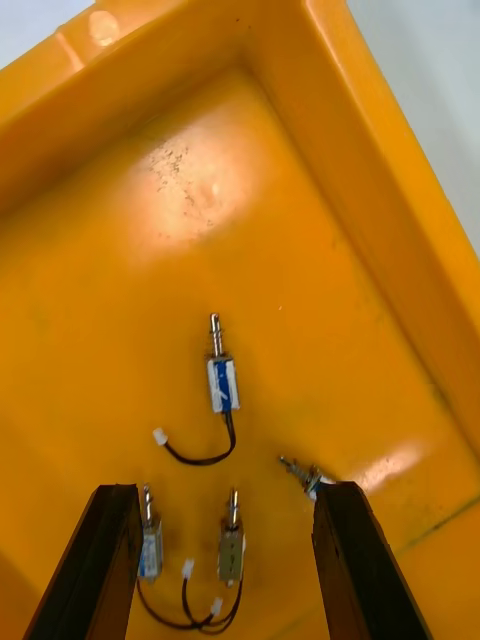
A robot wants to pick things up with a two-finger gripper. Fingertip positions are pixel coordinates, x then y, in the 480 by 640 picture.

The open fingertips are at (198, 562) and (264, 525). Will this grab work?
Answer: Yes

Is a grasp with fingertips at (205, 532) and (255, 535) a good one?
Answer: Yes

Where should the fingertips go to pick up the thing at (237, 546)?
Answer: [[198, 527], [260, 526]]

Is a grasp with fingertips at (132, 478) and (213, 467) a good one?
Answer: No

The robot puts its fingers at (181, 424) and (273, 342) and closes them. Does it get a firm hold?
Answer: Yes

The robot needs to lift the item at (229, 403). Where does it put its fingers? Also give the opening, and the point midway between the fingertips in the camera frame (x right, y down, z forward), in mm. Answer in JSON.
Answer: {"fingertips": [[190, 389], [255, 384]], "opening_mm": 37, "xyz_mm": [-4, 43, 222]}

